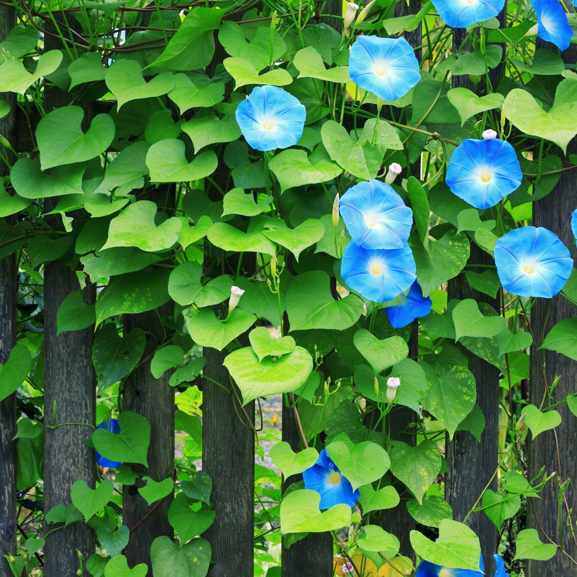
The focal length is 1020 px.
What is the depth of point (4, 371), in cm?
127.3
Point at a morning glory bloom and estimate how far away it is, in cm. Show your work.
Location: (532, 262)
Edge pixels: (494, 247), (569, 277)
Apparent size = √((569 - 494)² + (277 - 247)²) = 81 px
Actual size ≈ 9.0 cm
Distance = focal length · actual size / apparent size = 1020 · 9.0 / 81 = 113.3 cm
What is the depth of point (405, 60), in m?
1.146
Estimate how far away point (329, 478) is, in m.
1.196
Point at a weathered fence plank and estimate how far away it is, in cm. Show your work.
Location: (160, 441)
Edge pixels: (148, 573), (151, 312)
Apparent size = √((151 - 148)² + (573 - 312)²) = 261 px
Actual size ≈ 33.7 cm
Distance = focal length · actual size / apparent size = 1020 · 33.7 / 261 = 131.7 cm
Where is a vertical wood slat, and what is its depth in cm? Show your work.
Location: (486, 377)
Edge pixels: (461, 31), (486, 571)
Apparent size = √((486 - 461)² + (571 - 31)²) = 541 px
Actual size ≈ 67.5 cm
Distance = focal length · actual size / apparent size = 1020 · 67.5 / 541 = 127.3 cm
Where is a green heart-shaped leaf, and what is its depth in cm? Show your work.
Location: (268, 371)
Edge pixels: (231, 374), (312, 369)
Apparent size = √((312 - 231)² + (374 - 369)²) = 81 px
Actual size ≈ 8.7 cm
Distance = focal length · actual size / apparent size = 1020 · 8.7 / 81 = 109.6 cm
